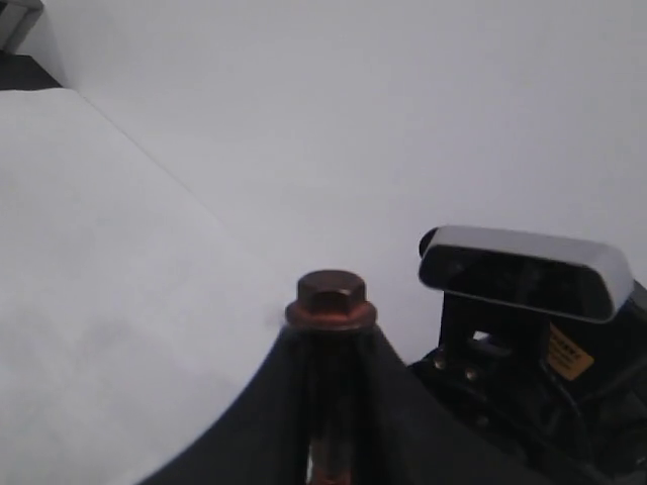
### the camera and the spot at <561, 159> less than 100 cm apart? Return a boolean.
true

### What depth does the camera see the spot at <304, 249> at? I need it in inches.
It's roughly 27.0 in from the lens.

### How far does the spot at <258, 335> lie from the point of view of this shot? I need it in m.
Looks like 0.609 m.

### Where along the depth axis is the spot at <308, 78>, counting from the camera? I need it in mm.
Around 592 mm.

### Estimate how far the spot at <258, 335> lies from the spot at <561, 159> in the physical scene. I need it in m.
Close to 0.414 m.

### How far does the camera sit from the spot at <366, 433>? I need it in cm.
The camera is 8.6 cm from the spot at <366, 433>.

